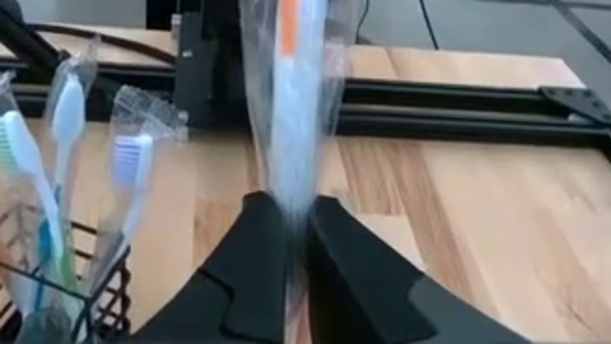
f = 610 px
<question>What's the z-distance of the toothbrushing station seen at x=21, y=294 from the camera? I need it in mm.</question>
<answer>Its depth is about 315 mm.</answer>
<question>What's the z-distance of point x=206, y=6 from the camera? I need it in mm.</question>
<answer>Its depth is about 505 mm.</answer>
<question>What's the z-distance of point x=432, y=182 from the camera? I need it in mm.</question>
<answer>Its depth is about 562 mm.</answer>
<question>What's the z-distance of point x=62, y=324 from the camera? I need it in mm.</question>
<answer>Its depth is about 298 mm.</answer>
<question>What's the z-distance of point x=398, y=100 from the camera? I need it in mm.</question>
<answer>Its depth is about 638 mm.</answer>
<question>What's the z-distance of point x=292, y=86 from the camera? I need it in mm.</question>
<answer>Its depth is about 106 mm.</answer>
